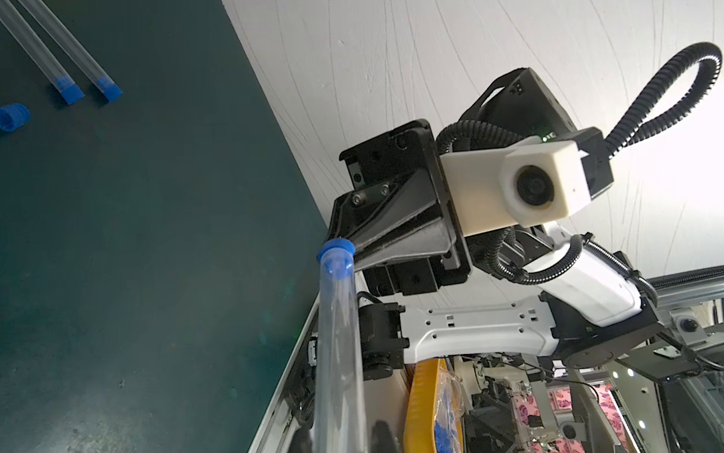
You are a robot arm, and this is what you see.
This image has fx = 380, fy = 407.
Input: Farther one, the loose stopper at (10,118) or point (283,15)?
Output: Point (283,15), by depth.
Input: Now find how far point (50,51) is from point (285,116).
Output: It's about 456 millimeters.
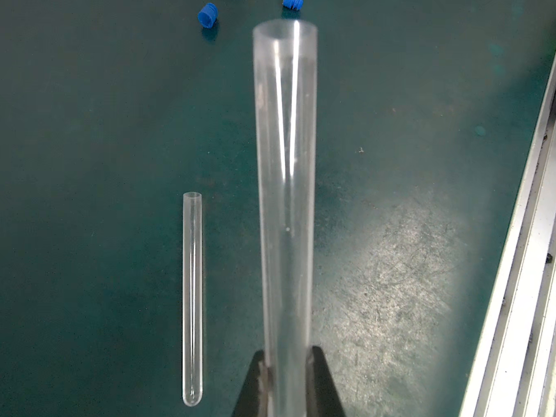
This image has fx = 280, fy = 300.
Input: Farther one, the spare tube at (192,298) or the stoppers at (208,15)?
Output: The stoppers, by depth.
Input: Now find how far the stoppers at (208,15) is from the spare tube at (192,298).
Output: It's about 266 millimeters.
